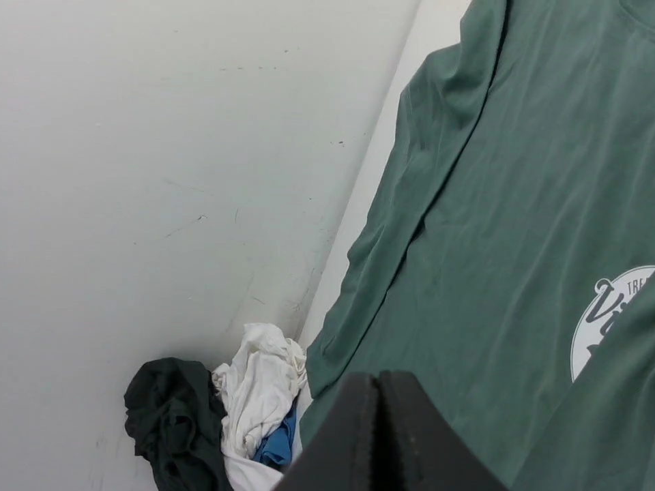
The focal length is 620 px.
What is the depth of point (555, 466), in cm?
30.2
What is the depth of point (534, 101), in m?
0.402
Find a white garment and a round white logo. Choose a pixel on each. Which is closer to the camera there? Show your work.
White garment: pixel (259, 384), depth ~ 85.6 cm
Round white logo: pixel (617, 290), depth ~ 29.3 cm
Depths: 29.3 < 85.6
Closer: round white logo
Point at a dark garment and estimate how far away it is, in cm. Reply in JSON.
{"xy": [174, 406], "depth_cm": 87.1}
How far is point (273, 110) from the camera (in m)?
0.767
